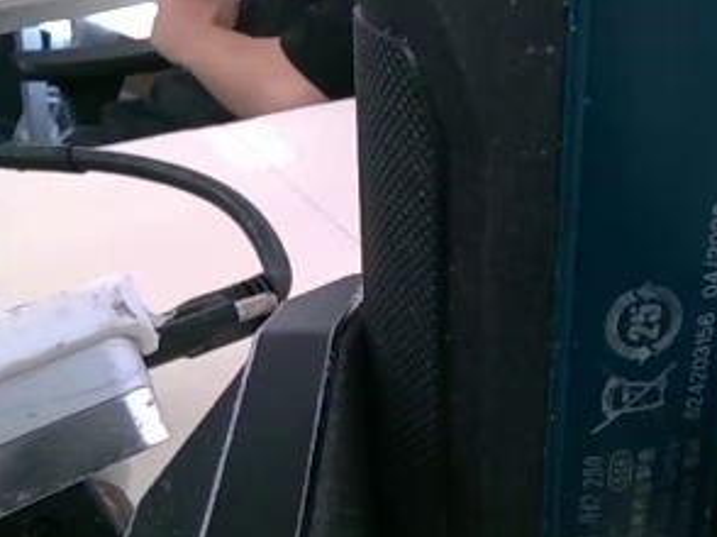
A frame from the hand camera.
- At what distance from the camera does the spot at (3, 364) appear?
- ~14.4 centimeters
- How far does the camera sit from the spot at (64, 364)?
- ~14.7 centimeters
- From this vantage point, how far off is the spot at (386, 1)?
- ~6.4 centimeters
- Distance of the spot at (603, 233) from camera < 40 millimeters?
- no
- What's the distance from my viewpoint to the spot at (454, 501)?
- ~7.4 centimeters
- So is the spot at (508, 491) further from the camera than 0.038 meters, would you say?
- yes
